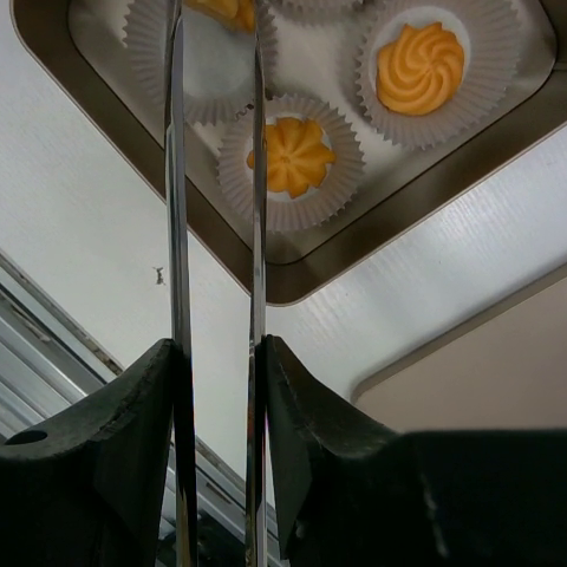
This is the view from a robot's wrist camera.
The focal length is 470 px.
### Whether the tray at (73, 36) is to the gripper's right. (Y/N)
N

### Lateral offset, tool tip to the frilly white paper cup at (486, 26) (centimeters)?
right: 11.8 centimeters

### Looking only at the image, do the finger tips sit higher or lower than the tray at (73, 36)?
lower

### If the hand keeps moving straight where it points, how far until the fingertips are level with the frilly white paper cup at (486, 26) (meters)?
0.141 meters

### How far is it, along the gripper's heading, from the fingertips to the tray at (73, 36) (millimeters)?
172 millimeters

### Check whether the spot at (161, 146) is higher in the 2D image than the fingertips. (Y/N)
Y

